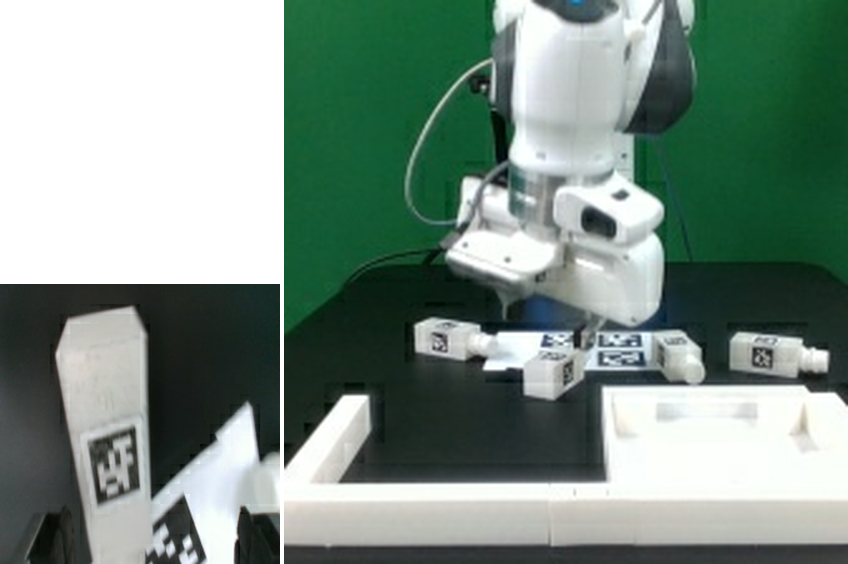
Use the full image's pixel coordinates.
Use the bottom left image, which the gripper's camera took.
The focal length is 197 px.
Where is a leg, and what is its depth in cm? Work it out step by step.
Pixel: (106, 409)
Opposite edges: (71, 436), (148, 434)
Span in the image = √((148 - 71)² + (436 - 434)²) = 77 px
Physical span ≈ 3.1 cm
Distance from the camera = focal length × physical span / span in the image = 197 × 3.1 / 77 = 7.9 cm
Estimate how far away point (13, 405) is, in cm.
9.8
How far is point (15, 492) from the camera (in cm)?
11.2
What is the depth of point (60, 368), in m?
0.069
